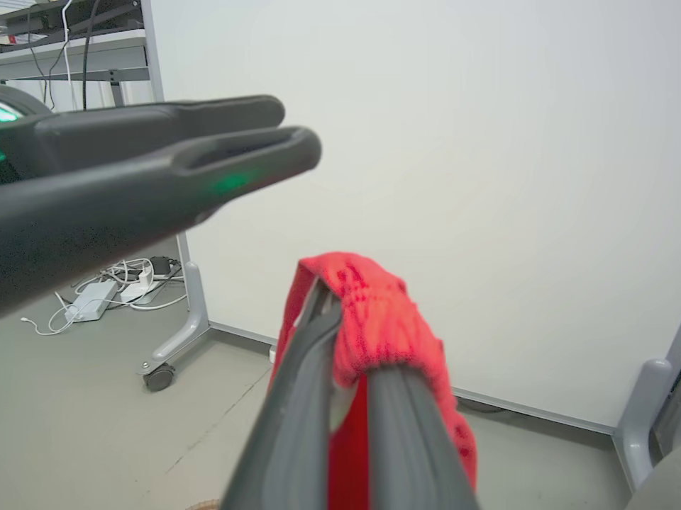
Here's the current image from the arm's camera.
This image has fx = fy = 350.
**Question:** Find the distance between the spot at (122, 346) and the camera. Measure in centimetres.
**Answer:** 97 centimetres

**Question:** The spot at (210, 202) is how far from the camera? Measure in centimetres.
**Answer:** 8 centimetres

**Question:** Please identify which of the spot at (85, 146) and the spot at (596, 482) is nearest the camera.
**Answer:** the spot at (85, 146)

